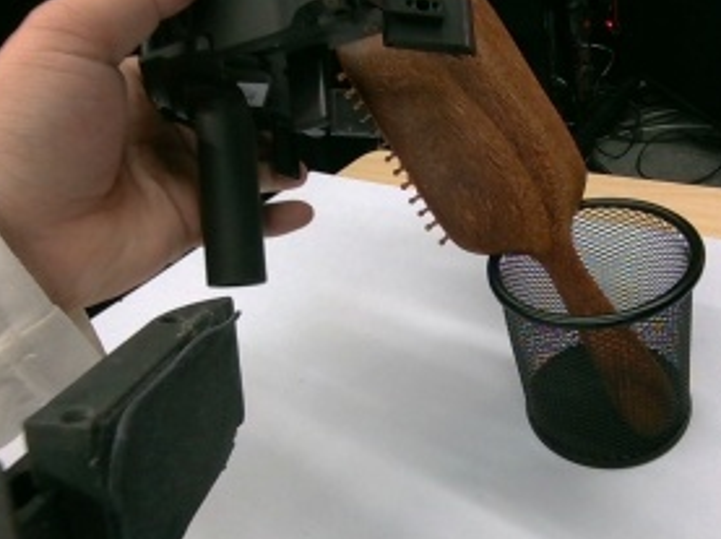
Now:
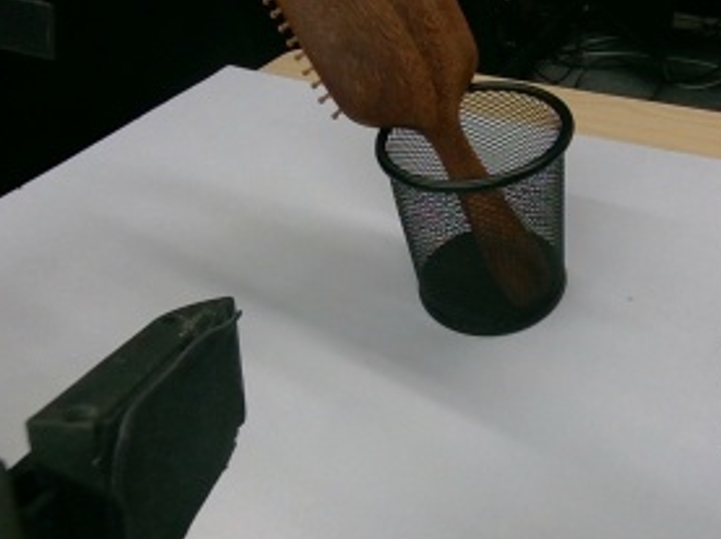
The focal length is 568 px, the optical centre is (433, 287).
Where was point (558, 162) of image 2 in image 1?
[690, 289]
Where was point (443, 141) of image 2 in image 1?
[557, 265]
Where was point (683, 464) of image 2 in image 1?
out of view
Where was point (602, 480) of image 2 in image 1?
out of view
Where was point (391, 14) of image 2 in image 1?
[500, 142]
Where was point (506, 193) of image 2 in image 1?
[632, 325]
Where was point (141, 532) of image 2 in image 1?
on the gripper
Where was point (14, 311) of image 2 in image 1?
hidden
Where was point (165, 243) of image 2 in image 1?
[258, 357]
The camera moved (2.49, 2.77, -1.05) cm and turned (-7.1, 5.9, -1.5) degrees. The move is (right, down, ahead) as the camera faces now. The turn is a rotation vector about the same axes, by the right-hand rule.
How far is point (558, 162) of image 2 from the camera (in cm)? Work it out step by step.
Same point in image 1: (690, 289)
Lens distortion: small
With the camera's turn undone = (690, 289) rotated by (7.1, -5.9, 1.5) degrees = (625, 225)
Parallax in x = 625 − 558 = 67 px
Pixels from centre = 625 − 433 = 192 px
Depth = (focal length × move right − pixels from centre × move ahead) / parallax = (568 × 2.49 − 192 × (-1.05)) / 67 = (1414.32 − (-201.6)) / 67 = 1615.92 / 67 = 24.1 cm
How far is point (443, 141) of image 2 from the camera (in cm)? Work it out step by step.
Same point in image 1: (557, 265)
Lens distortion: small
With the camera's turn undone = (557, 265) rotated by (7.1, -5.9, 1.5) degrees = (499, 197)
Parallax in x = 499 − 443 = 56 px
Pixels from centre = 499 − 433 = 66 px
Depth = (focal length × move right − pixels from centre × move ahead) / parallax = (568 × 2.49 − 66 × (-1.05)) / 56 = (1414.32 − (-69.3)) / 56 = 1483.62 / 56 = 26.5 cm
